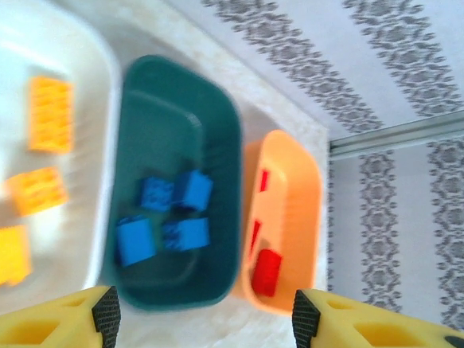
If someone blew on the blue brick at <157, 193> from the side facing the middle of the photo, which way would it drift in the image, right or left?
1. left
2. right
=> 1
Is the blue brick at <157, 193> more or less of a hazard to an arm working on the right side of the view than to one on the left?
1. more
2. less
=> 2
